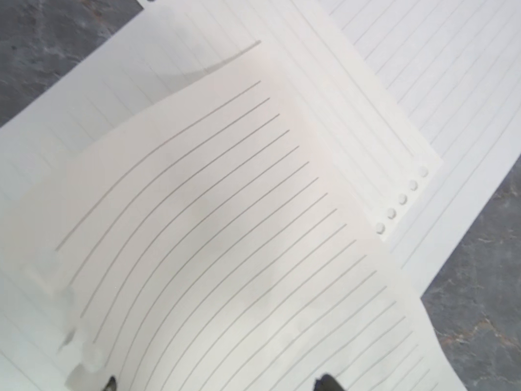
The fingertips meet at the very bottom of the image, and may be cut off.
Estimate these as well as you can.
- my fingertips and the pages located at (236, 284), less than 36 mm apart? Reply YES or NO.
- NO.
